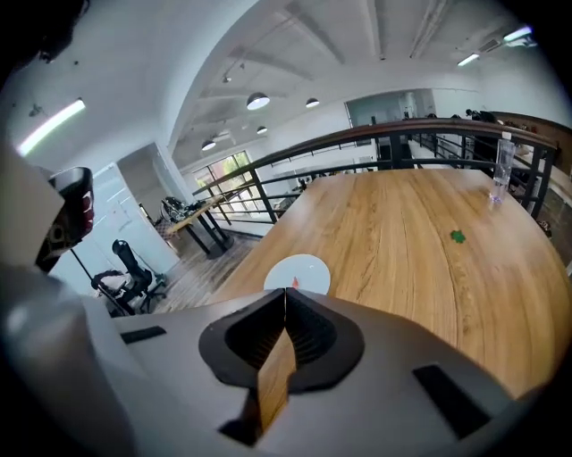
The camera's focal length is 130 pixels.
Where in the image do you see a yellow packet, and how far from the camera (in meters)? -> Yellow packet not visible.
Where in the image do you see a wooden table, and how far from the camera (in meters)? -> (403,240), 0.26 meters
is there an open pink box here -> No.
